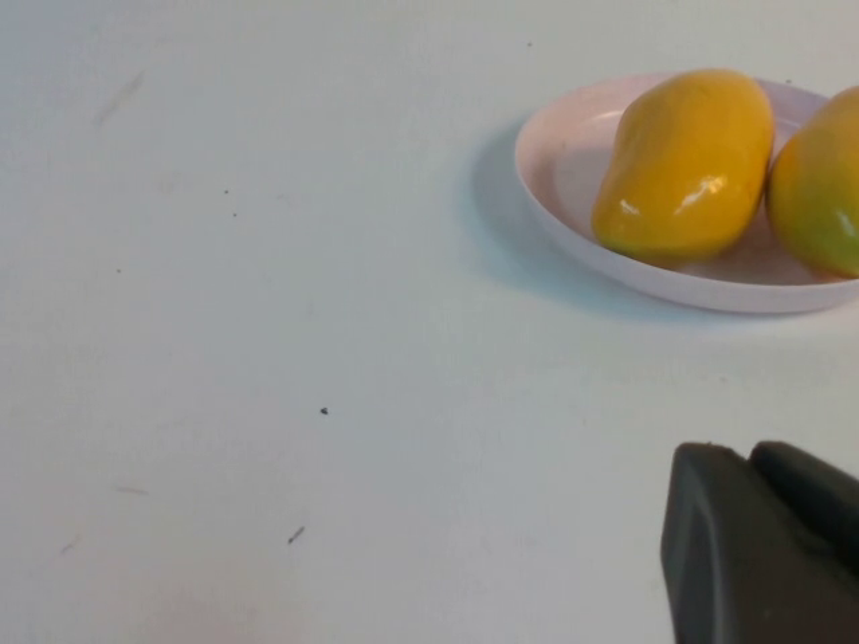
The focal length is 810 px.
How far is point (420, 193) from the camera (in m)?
0.390
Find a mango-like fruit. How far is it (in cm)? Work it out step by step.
Location: (681, 188)
Opposite edges: (614, 143), (763, 189)
Size in the image = √((763 - 614)² + (189 - 143)²) = 156 px
True size ≈ 6.1 cm
Depth = focal length × true size / size in the image = 810 × 6.1 / 156 = 31.7 cm
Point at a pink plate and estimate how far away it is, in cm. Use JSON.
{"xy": [565, 141], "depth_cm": 41.0}
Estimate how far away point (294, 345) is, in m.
0.316
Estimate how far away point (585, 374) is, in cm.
29.7
